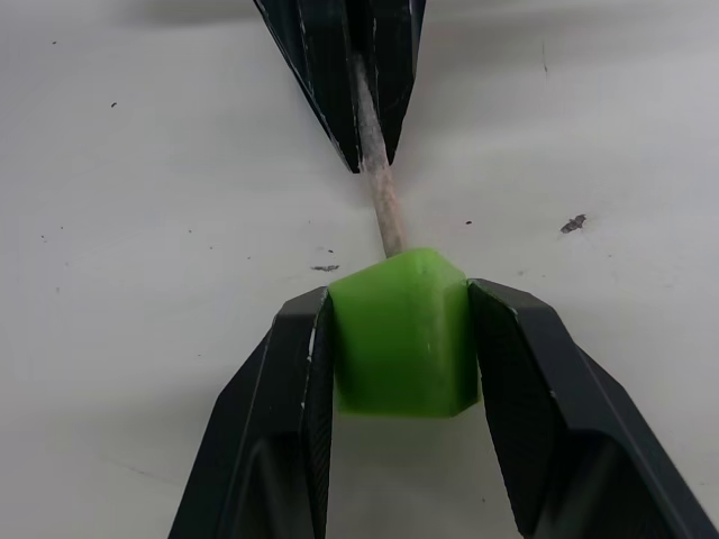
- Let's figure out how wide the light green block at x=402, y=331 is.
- 2.7 cm.
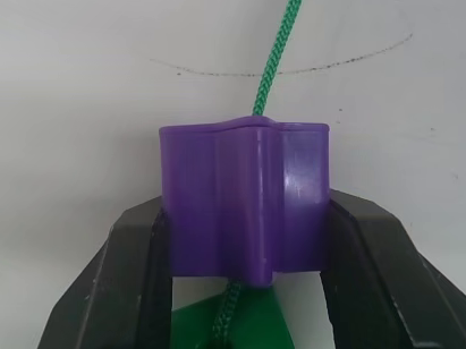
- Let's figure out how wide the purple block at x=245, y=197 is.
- 3.2 cm.
